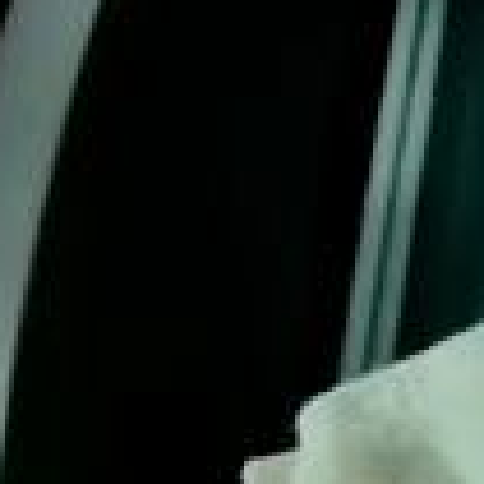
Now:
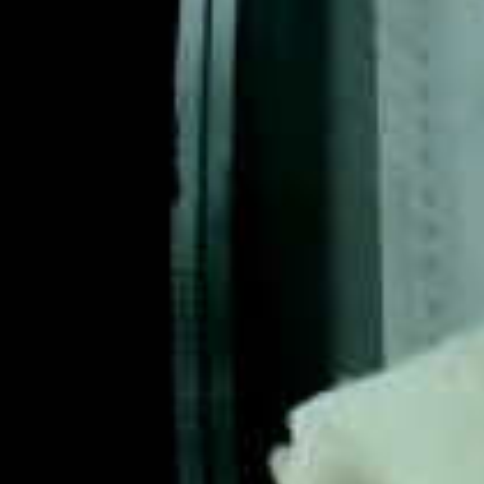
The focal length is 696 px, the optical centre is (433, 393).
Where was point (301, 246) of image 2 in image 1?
out of view
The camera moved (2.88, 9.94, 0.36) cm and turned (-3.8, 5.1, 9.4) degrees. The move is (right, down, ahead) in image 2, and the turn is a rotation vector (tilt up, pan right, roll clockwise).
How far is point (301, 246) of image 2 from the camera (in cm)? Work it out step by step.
Same point in image 1: out of view, so can't triangulate
Depth by eye ~ 21.8 cm
